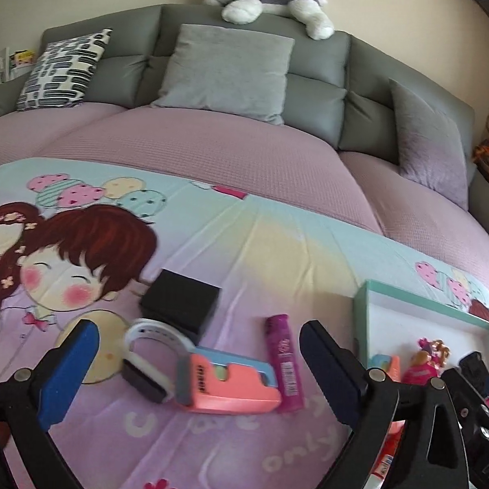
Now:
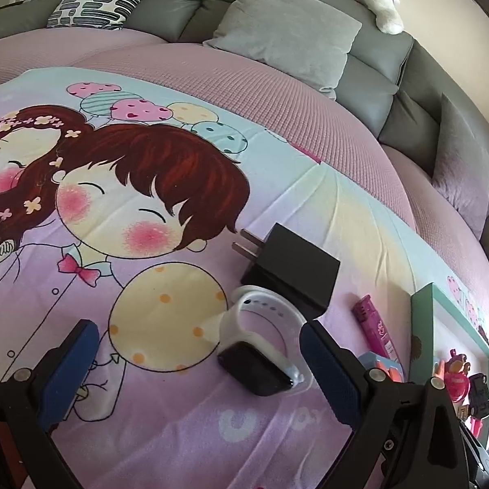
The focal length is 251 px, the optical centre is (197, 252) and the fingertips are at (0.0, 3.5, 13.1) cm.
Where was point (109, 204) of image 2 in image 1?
[53, 275]
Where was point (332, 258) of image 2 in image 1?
[211, 287]
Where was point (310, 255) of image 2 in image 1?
[188, 289]
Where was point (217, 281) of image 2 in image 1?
[124, 319]
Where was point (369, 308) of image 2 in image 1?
[276, 323]
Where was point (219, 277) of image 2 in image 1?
[126, 316]
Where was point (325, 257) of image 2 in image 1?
[204, 287]
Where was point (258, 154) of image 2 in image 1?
[174, 210]
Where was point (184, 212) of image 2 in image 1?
[103, 273]
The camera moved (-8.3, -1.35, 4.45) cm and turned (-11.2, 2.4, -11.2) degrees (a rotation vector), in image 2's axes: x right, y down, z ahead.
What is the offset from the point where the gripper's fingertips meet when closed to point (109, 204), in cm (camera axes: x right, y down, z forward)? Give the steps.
Match in image 1: (53, 275)
Lens distortion: too large to triangulate
Depth ~ 15.1 cm
Right of the camera ~ -5.6 cm
Down from the camera ~ -3.1 cm
From the fingertips = (right, down, depth) - fingertips = (-5.6, -3.1, 15.1) - (0.0, 3.5, 13.1) = (-5.6, -6.6, 2.0) cm
Between the fingers? no
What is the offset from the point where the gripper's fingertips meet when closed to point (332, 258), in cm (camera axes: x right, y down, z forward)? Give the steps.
Match in image 1: (211, 287)
Lens distortion: too large to triangulate
Depth ~ 14.1 cm
Right of the camera ~ 8.5 cm
Down from the camera ~ 0.4 cm
From the fingertips = (right, down, depth) - fingertips = (8.5, 0.4, 14.1) - (0.0, 3.5, 13.1) = (8.5, -3.1, 1.0) cm
Between the fingers? no
